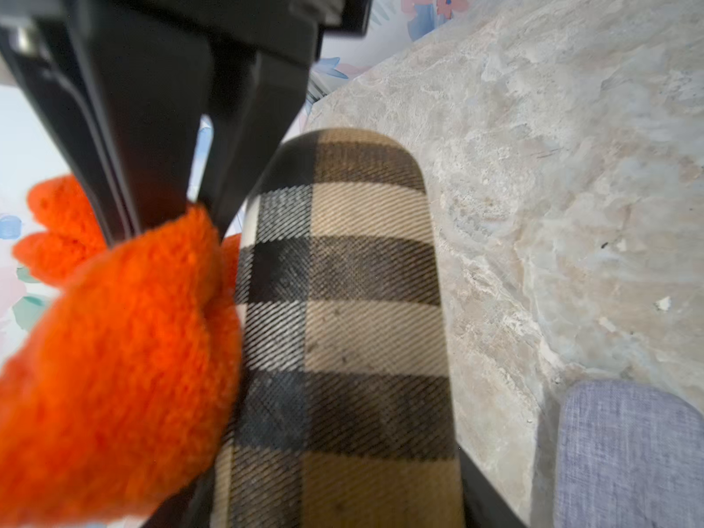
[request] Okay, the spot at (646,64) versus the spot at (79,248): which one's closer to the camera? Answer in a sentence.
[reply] The spot at (79,248) is closer to the camera.
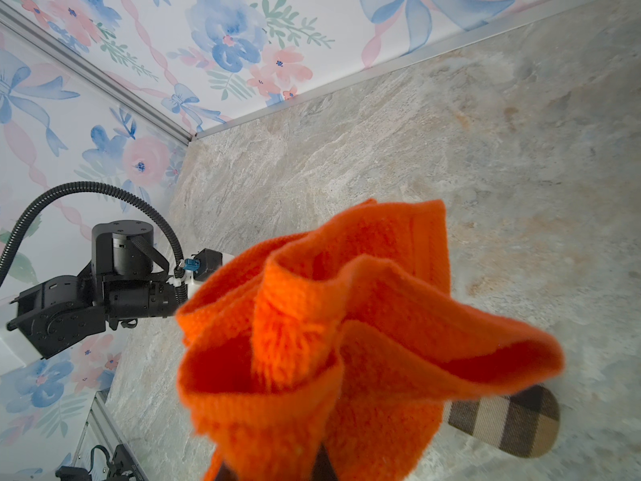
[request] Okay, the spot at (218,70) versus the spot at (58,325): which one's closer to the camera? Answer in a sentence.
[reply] The spot at (58,325) is closer to the camera.
